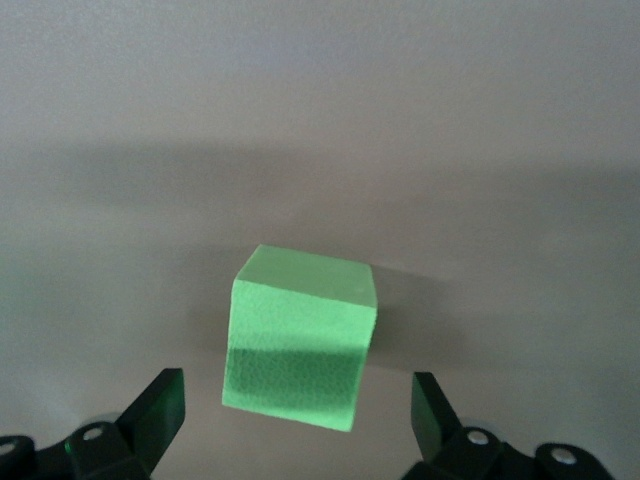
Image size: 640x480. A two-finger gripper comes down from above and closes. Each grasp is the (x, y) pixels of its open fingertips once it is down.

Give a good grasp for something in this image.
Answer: [[219, 307], [386, 339]]

